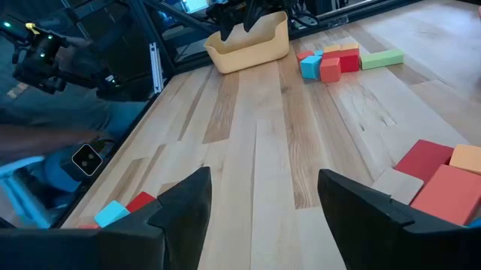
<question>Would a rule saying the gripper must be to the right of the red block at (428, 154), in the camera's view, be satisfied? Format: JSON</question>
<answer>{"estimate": "no"}</answer>
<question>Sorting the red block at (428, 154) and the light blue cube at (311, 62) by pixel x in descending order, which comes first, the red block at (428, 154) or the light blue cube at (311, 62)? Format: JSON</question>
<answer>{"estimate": "the red block"}</answer>
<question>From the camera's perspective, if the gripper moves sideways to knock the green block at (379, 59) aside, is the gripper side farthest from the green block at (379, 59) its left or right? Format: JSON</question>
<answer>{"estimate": "left"}</answer>
